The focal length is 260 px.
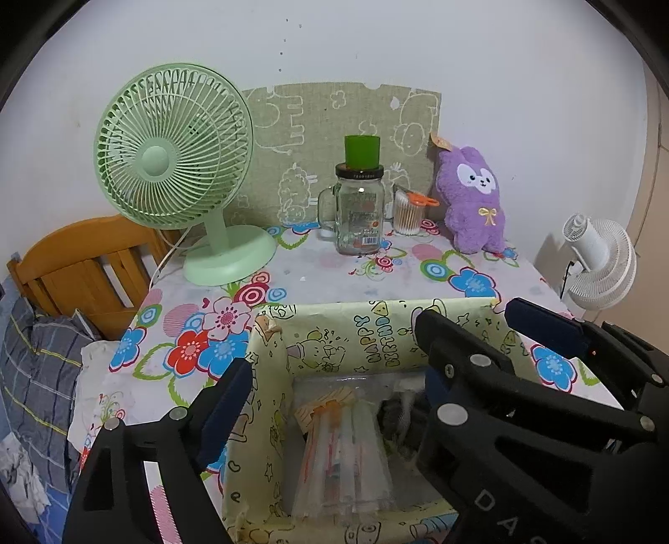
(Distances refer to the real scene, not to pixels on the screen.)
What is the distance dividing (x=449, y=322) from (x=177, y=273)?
0.44 meters

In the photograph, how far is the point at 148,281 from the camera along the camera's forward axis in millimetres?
531

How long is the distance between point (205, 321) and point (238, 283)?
8.3 centimetres

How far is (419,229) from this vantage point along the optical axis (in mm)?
470

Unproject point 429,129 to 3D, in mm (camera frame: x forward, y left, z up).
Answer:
(406, -180, 318)

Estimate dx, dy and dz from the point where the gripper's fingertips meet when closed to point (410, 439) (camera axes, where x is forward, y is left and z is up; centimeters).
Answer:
(1.3, -4.8, -6.0)

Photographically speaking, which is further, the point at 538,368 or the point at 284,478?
the point at 538,368

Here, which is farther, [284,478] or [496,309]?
[496,309]

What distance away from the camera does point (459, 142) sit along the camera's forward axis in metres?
0.42

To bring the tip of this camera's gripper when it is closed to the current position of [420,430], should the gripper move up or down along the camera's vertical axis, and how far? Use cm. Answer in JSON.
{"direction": "down", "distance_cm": 5.2}

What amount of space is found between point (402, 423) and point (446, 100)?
0.54 meters

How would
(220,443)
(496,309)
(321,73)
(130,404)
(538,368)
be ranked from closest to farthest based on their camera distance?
(220,443), (496,309), (130,404), (538,368), (321,73)

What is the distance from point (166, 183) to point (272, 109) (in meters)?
0.26

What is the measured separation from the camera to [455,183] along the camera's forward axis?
397 mm

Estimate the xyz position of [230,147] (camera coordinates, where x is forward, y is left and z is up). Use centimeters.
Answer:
(22.8, 11.5, 15.7)

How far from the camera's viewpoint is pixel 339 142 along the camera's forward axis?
0.42 metres

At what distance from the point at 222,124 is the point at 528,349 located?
17.28 inches

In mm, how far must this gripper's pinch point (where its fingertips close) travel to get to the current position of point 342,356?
80

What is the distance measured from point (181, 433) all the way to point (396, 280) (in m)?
0.34

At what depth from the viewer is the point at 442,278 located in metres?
0.36

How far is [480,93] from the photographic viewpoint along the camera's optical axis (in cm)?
34.7

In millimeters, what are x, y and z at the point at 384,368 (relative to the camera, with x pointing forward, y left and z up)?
(221, -42, -68)

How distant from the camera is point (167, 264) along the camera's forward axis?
16.35 inches

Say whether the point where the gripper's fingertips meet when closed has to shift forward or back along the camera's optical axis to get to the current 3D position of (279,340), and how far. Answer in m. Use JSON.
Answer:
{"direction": "forward", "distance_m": 0.061}

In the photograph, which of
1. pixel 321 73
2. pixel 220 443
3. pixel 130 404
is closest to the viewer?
pixel 220 443

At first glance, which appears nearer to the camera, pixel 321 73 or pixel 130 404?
pixel 130 404

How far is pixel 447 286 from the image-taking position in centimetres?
34.8
